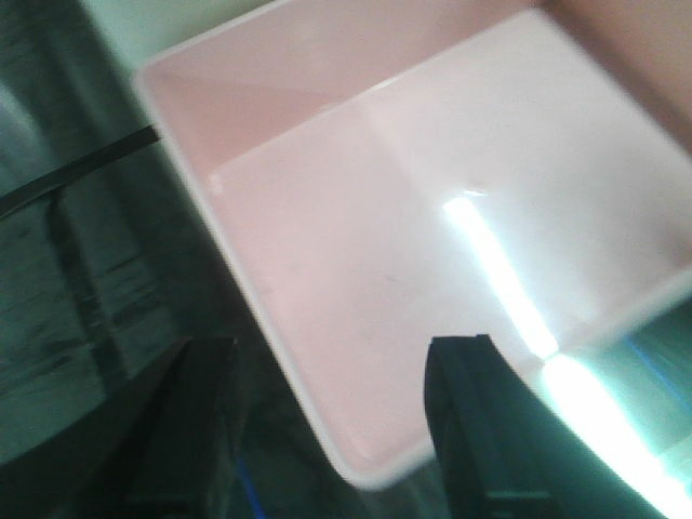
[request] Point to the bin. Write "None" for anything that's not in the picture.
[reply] (434, 217)
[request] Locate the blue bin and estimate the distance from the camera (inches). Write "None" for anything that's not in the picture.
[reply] None
